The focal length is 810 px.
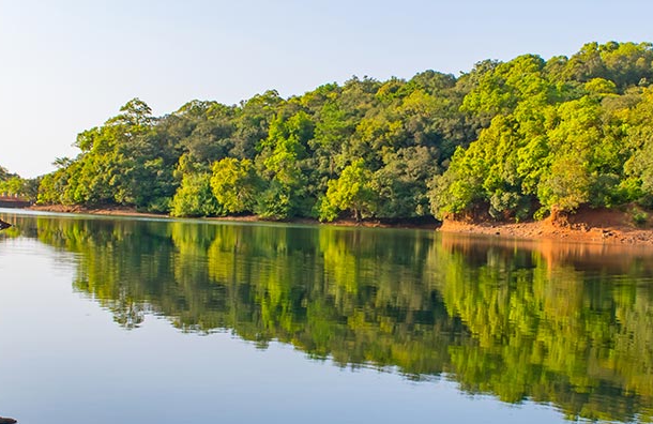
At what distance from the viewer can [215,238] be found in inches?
2269

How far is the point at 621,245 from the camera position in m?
65.2

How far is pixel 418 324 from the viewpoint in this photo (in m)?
19.5

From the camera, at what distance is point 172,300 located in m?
22.8

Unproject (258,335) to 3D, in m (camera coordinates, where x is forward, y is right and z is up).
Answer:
(17.44, -1.46, -2.67)

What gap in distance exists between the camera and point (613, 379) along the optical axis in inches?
542

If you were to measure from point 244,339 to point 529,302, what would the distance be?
415 inches

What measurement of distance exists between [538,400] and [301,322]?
8.26 meters

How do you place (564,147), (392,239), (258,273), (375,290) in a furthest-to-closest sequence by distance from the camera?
(564,147)
(392,239)
(258,273)
(375,290)

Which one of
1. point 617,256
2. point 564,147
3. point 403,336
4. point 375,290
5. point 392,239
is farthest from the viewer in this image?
point 564,147

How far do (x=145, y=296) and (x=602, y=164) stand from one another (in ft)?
197

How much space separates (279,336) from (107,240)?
35.3 metres

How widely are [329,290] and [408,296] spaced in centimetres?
265

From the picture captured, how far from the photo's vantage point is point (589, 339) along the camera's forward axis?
57.6ft

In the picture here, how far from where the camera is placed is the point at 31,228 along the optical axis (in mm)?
64712

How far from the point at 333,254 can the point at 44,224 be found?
129 feet

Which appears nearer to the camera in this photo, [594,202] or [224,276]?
[224,276]

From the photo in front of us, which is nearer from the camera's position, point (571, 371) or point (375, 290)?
point (571, 371)

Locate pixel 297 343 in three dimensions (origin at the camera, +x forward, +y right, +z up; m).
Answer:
(16.67, -0.61, -2.71)

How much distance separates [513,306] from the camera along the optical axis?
22970 millimetres

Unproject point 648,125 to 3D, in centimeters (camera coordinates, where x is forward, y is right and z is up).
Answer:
(7252, 2932, 787)

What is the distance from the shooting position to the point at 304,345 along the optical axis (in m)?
16.5

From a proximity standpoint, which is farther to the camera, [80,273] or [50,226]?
[50,226]
